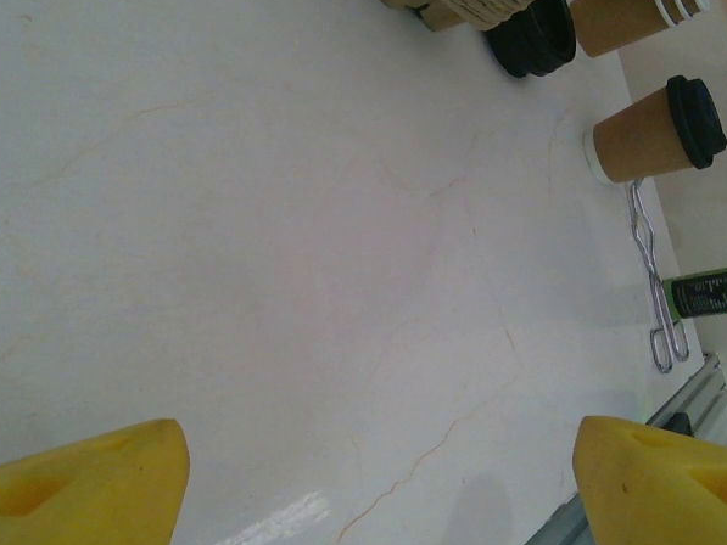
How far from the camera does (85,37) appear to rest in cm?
17.7

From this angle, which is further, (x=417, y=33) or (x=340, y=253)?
(x=417, y=33)

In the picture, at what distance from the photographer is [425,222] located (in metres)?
0.285

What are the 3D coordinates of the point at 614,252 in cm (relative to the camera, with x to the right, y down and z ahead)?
(25.2, -2.0, 47.4)

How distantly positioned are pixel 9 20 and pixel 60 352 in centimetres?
11.4

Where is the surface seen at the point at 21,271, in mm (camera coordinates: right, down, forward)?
(-107, 0, 150)

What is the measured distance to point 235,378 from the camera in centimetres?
18.8

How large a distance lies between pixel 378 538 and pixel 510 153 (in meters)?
0.286

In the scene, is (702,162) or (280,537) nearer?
(280,537)

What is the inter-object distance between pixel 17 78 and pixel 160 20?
2.51 inches

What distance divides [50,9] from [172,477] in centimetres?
17.4

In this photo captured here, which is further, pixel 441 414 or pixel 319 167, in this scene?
pixel 441 414

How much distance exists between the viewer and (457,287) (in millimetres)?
293

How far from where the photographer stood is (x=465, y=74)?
1.156 ft

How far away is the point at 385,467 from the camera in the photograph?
0.228m

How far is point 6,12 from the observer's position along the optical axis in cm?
16.2

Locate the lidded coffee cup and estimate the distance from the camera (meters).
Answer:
[655, 127], 0.420 meters

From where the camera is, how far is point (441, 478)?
0.821ft
